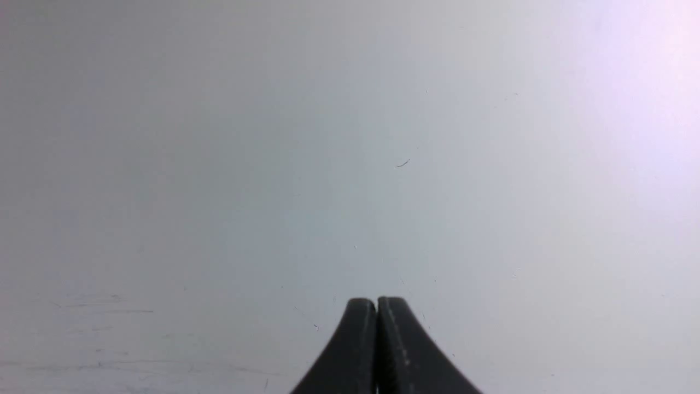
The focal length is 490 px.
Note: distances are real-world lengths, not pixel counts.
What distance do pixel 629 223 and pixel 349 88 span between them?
8.64 inches

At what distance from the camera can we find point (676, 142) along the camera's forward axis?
0.358 meters

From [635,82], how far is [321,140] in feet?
0.752

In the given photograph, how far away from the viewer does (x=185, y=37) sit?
0.338 metres

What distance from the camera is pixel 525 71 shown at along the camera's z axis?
0.353 m

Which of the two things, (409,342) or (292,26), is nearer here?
(409,342)

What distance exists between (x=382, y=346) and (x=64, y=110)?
1.054 ft

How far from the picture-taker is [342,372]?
81 millimetres

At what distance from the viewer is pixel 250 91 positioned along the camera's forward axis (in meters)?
0.338

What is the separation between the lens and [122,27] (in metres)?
0.336

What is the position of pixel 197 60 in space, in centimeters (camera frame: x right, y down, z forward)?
(-11.0, -9.8, 33.7)

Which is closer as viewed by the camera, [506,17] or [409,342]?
[409,342]

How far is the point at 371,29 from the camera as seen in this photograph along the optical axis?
34.7 centimetres

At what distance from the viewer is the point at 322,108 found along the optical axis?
34.0 centimetres

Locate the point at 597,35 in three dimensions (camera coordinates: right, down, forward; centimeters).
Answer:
(17.0, -12.2, 35.9)

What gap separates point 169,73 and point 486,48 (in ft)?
0.720

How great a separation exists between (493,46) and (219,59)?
7.52 inches

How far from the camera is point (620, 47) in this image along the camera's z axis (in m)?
0.359

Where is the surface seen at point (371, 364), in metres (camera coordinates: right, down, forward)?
(0.002, 0.028, 0.088)
